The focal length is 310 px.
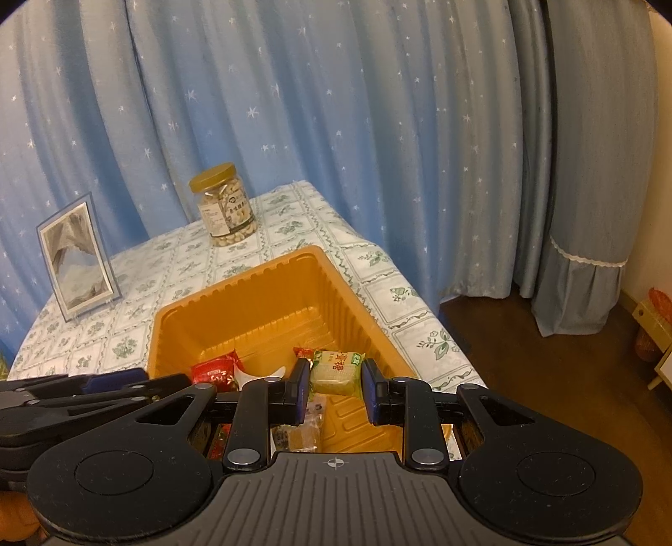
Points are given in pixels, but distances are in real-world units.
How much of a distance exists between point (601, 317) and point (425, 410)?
1400 millimetres

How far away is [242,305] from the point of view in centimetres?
35.8

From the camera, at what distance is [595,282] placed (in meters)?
0.879

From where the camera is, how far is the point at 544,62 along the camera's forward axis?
0.652m

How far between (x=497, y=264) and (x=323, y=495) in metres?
1.356

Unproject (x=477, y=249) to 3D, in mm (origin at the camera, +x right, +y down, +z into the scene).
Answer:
(587, -169, 1196)

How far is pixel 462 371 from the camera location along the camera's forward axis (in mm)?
261

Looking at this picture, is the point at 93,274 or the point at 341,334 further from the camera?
the point at 93,274

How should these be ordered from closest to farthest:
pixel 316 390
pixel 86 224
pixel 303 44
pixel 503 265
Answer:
pixel 316 390 → pixel 86 224 → pixel 303 44 → pixel 503 265

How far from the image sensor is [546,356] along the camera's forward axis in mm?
1032

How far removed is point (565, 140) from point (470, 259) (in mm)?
645

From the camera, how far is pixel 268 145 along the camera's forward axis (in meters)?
0.733

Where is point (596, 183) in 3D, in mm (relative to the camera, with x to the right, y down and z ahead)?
(820, -336, 690)

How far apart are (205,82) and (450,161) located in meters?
0.809

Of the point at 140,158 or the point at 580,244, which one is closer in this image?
the point at 140,158

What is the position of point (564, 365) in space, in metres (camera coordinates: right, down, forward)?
(0.904, 0.294, 0.976)

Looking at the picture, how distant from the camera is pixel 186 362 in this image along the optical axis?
0.320 meters

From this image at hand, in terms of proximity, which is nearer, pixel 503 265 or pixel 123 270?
pixel 123 270

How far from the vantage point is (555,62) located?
605 mm

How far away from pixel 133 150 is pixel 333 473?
83.7 centimetres

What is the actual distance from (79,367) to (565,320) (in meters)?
1.502

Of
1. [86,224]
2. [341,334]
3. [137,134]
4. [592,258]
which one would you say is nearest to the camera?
[341,334]

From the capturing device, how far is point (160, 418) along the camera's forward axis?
7.2 cm
